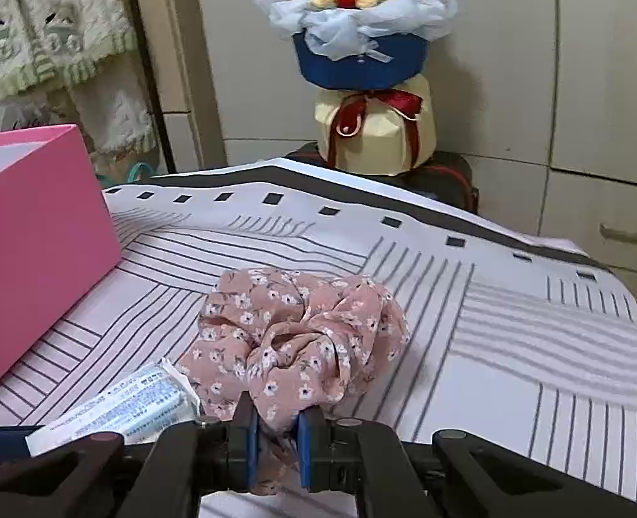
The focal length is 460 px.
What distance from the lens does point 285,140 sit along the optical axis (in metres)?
1.013

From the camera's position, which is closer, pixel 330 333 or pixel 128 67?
pixel 330 333

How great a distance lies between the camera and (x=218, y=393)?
143 millimetres

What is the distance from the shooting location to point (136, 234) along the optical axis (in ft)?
1.232

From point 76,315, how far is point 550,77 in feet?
2.695

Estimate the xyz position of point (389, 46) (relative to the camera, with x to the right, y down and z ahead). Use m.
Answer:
(0.100, -0.290, 0.593)

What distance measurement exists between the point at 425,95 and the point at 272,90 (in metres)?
0.371

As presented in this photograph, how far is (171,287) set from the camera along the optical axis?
1.036 ft

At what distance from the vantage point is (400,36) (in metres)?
0.586

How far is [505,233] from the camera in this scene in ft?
1.298

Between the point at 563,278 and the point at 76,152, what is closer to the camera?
the point at 76,152

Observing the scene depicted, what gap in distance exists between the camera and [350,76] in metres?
0.633

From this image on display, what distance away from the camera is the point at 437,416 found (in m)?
0.212

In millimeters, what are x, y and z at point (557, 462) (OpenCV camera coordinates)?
(114, 92, 186)

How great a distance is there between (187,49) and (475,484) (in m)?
1.259

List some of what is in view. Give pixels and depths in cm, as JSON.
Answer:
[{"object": "flower bouquet", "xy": [360, 18], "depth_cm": 55.6}]

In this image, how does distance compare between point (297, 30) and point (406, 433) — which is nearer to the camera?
point (406, 433)

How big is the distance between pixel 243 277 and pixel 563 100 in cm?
80.6
